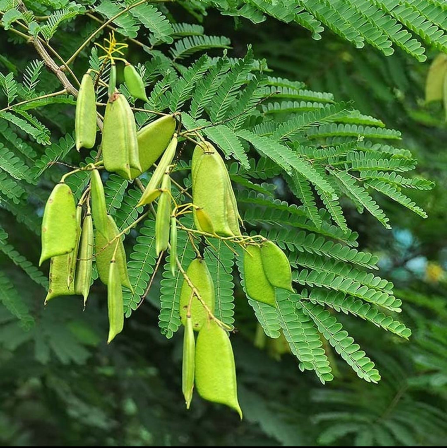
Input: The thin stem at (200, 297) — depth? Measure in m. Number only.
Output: 0.863
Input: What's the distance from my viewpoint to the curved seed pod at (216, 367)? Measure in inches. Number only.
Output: 32.6
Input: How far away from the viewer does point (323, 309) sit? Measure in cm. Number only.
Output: 102.0
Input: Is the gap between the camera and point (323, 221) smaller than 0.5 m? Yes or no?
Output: No.
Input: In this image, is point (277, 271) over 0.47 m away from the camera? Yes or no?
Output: Yes.
